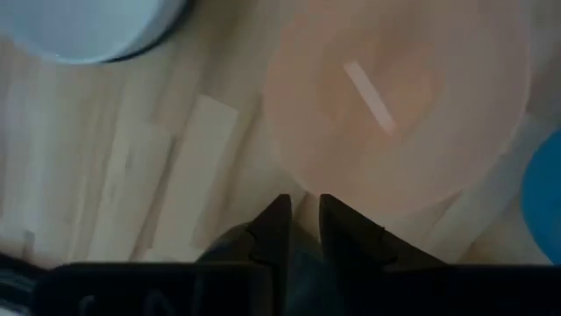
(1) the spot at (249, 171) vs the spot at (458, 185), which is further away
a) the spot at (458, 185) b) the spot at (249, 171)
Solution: b
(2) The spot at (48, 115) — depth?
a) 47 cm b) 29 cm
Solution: b
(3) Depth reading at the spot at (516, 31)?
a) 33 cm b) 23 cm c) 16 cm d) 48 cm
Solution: b
